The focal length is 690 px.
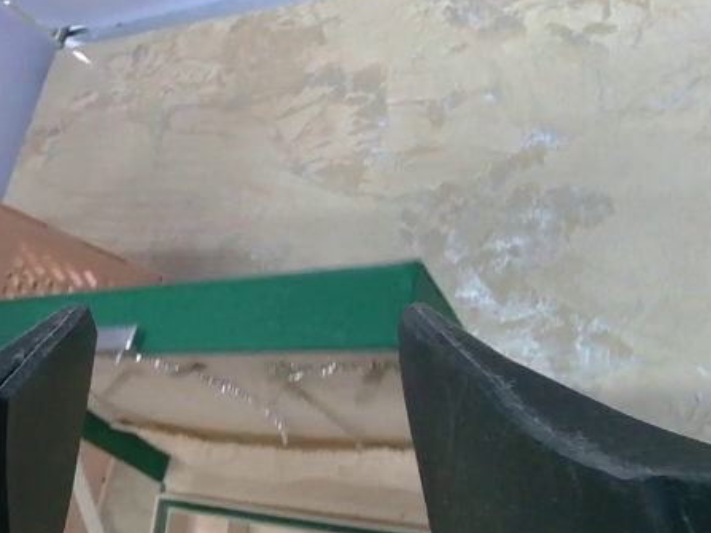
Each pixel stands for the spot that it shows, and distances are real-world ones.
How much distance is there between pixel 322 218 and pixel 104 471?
25.0 centimetres

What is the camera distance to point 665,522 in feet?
0.19

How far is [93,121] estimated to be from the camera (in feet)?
2.18

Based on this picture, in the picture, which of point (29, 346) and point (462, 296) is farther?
point (462, 296)

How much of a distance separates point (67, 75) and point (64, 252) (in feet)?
1.14

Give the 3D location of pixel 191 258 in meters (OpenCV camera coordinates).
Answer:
(-0.132, -0.006, 0.542)

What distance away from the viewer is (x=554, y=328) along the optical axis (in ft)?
1.31

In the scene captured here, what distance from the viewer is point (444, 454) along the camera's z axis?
0.389 feet

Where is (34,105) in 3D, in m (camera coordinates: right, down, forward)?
(-0.377, -0.189, 0.762)

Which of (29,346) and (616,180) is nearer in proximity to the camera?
(29,346)

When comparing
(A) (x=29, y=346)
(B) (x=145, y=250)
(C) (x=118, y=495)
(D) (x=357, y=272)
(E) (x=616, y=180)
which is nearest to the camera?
(A) (x=29, y=346)

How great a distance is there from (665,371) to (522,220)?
0.369ft

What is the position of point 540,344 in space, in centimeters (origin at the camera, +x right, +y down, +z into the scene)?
(9.9, 4.2, 40.0)

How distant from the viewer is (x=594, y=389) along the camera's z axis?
0.38m

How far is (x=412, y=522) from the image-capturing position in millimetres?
344

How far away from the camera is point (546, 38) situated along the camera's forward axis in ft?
1.51

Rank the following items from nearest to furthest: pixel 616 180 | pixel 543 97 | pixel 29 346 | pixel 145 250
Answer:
pixel 29 346 → pixel 616 180 → pixel 543 97 → pixel 145 250

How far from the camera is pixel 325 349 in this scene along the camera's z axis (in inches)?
8.04

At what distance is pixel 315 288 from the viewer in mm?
215

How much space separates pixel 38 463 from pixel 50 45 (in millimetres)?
794

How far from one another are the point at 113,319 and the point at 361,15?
14.84 inches

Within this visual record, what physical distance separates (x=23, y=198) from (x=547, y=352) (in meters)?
0.55

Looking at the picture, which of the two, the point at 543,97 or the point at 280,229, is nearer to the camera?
the point at 543,97
